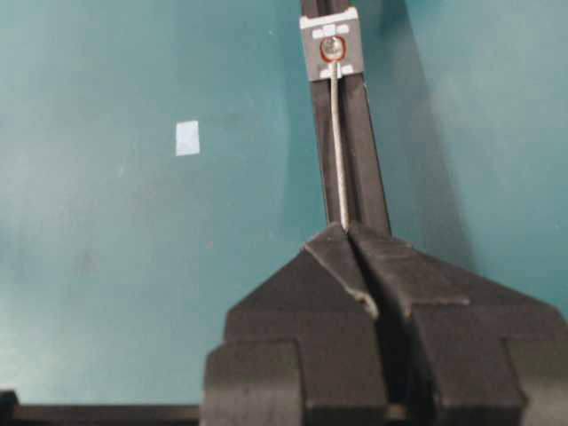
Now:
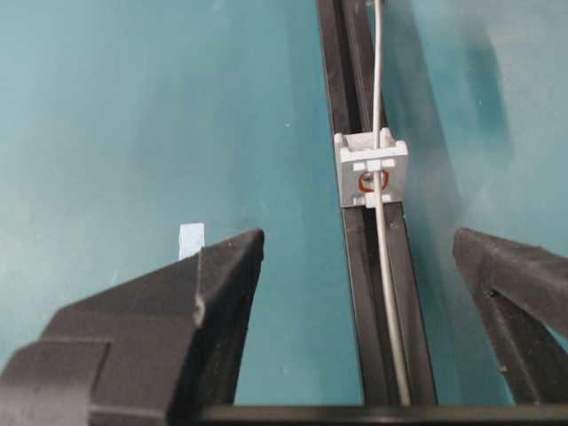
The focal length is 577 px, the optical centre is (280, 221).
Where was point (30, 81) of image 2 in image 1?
[38, 13]
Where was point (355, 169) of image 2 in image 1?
[314, 36]
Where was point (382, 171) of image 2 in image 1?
[339, 38]
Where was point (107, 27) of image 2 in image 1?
out of view
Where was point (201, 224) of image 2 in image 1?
[195, 122]
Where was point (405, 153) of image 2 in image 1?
[355, 16]
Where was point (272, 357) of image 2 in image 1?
[258, 225]
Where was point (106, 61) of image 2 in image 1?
out of view
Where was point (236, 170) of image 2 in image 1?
[224, 75]
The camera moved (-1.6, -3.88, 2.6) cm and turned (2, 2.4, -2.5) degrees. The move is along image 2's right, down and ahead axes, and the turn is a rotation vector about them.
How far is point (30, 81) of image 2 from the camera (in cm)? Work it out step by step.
Match in image 1: (38, 13)
Lens distortion: small
Without the rotation = (38, 13) rotated by (-2, -2.4, 2.5) degrees = (21, 21)
Disparity in y = 21 - 81 = -60 px
Pixels from centre = 21 - 221 = -200 px
Depth = (focal length * move down - pixels from centre * move ahead) / disparity = (577 * (-3.88) - (-200) * 2.6) / (-60) = (-2238.76 - (-520)) / (-60) = -1718.76 / (-60) = 28.6 cm
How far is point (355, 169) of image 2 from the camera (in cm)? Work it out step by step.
Match in image 1: (314, 36)
Lens distortion: small
Without the rotation = (314, 36) rotated by (-2, -2.4, 2.5) degrees = (297, 59)
Disparity in y = 59 - 169 = -110 px
Pixels from centre = 59 - 221 = -162 px
Depth = (focal length * move down - pixels from centre * move ahead) / disparity = (577 * (-3.88) - (-162) * 2.6) / (-110) = (-2238.76 - (-421.2)) / (-110) = -1817.56 / (-110) = 16.5 cm
